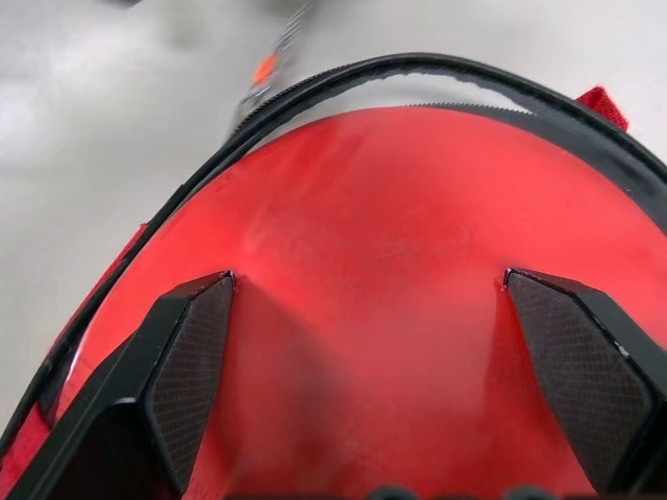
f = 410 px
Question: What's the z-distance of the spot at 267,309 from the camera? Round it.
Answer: 4 inches

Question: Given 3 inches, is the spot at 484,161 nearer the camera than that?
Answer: No

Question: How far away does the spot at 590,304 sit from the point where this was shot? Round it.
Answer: 3 inches

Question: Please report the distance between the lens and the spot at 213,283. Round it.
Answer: 4 inches

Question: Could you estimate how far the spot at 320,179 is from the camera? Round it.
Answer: 4 inches

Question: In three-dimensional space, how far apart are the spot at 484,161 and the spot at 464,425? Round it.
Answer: 3 inches

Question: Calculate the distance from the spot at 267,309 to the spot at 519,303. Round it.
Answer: 2 inches

